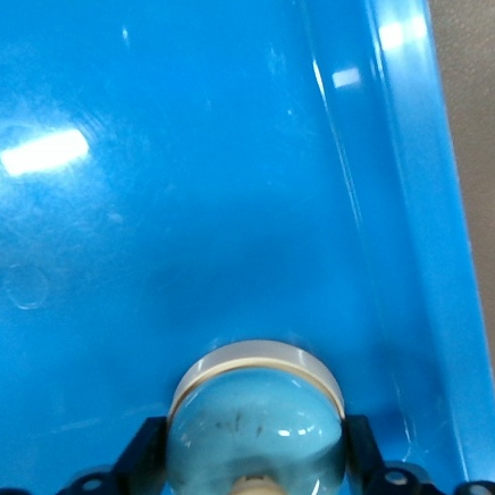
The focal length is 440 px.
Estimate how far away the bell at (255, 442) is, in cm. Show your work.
Real size ~ 5.4 cm
Opposite edges: (167, 442), (344, 442)
Size in the image = 344 - 167 = 177 px
Depth = focal length * real size / size in the image = 440 * 5.4 / 177 = 13.4 cm
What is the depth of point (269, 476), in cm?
12.2
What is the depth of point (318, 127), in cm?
13.2
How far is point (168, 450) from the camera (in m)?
0.135
